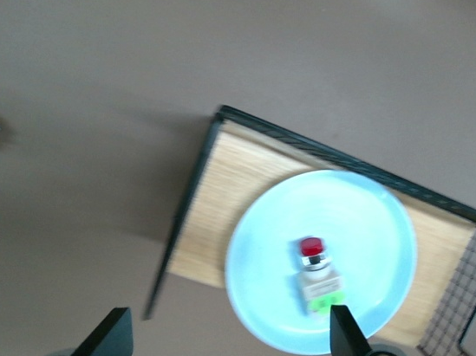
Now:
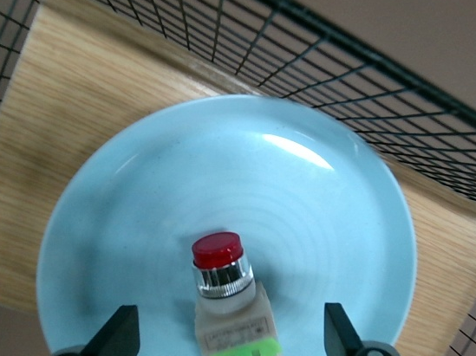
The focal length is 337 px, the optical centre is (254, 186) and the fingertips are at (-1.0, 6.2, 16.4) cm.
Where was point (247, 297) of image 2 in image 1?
[329, 269]
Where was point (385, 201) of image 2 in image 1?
[398, 219]
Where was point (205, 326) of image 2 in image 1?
[307, 285]
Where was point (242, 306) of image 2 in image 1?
[326, 274]
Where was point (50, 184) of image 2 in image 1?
[222, 217]
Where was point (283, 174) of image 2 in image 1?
[345, 207]
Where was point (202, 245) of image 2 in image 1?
[305, 244]
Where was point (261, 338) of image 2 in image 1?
[336, 290]
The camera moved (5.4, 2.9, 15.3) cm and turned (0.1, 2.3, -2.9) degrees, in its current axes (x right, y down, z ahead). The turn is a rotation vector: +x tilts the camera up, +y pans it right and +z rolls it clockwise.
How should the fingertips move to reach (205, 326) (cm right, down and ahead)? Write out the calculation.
Match in image 1: (307, 285)
Lens distortion: small
Corrected for the turn = (307, 285) rotated by (-0.1, -2.3, 2.9) degrees = (288, 287)
Parallax in x = 288 - 205 = 83 px
Pixels from centre = 288 - 254 = 34 px
Depth = (focal length × move right - pixels from centre × move ahead) / parallax = (337 × 5.4 - 34 × 15.3) / 83 = (1819.8 - 520.2) / 83 = 1299.6 / 83 = 15.7 cm
Right of the camera = (x - centre x) × depth / focal length = (205 - 254) × 15.7 / 337 = -2.3 cm
Down from the camera = (y - centre y) × depth / focal length = (326 - 186) × 15.7 / 337 = 6.5 cm
From the fingertips = (right, down, depth) - fingertips = (-2.3, 6.5, 15.7) - (-1.0, 6.2, 16.4) = (-1.3, 0.3, -0.7) cm
Would the fingertips close on that exact spot? yes
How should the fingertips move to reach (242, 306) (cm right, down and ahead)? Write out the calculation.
Match in image 1: (326, 274)
Lens distortion: small
Corrected for the turn = (326, 274) rotated by (-0.1, -2.3, 2.9) degrees = (307, 277)
Parallax in x = 307 - 242 = 65 px
Pixels from centre = 307 - 254 = 53 px
Depth = (focal length × move right - pixels from centre × move ahead) / parallax = (337 × 5.4 - 53 × 15.3) / 65 = (1819.8 - 810.9) / 65 = 1008.9 / 65 = 15.5 cm
Right of the camera = (x - centre x) × depth / focal length = (242 - 254) × 15.5 / 337 = -0.6 cm
Down from the camera = (y - centre y) × depth / focal length = (306 - 186) × 15.5 / 337 = 5.5 cm
From the fingertips = (right, down, depth) - fingertips = (-0.6, 5.5, 15.5) - (-1.0, 6.2, 16.4) = (0.4, -0.7, -0.9) cm
Would the fingertips close on that exact spot? yes
